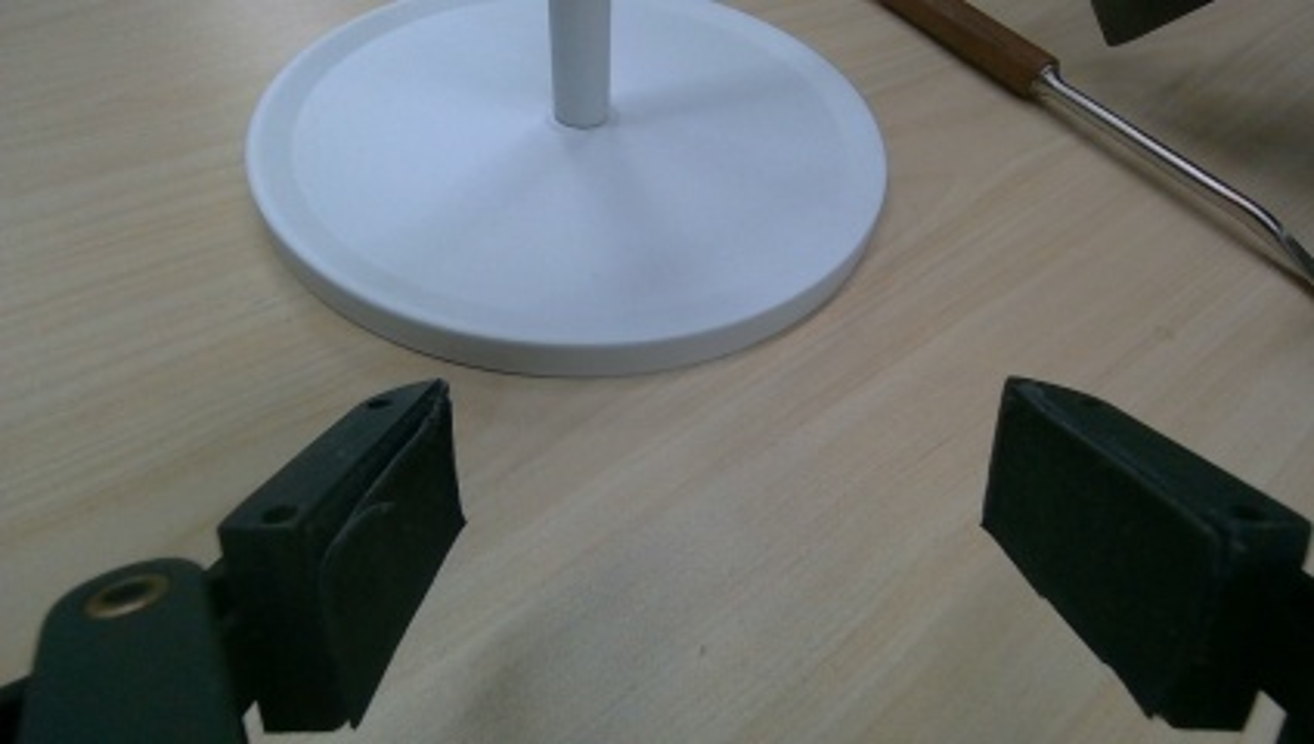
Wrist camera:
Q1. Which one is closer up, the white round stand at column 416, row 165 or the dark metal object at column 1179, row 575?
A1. the dark metal object

